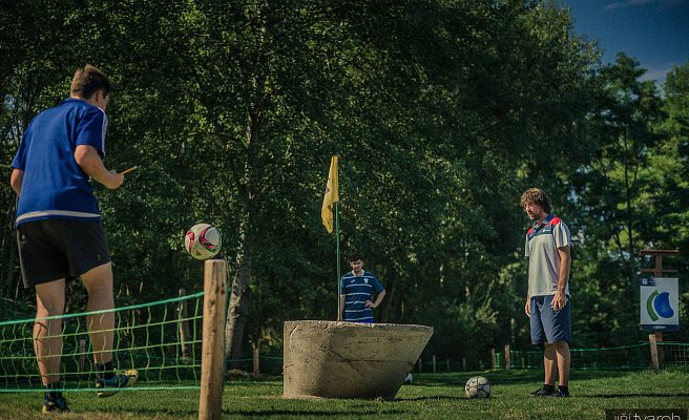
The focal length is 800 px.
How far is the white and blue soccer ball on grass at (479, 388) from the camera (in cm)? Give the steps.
Edge pixels: (464, 387), (491, 387)
Real size ≈ 30.9 cm
Size in pixels = 491 - 464 = 27 px
Distance = focal length × real size / size in pixels = 800 × 30.9 / 27 = 915.6 cm
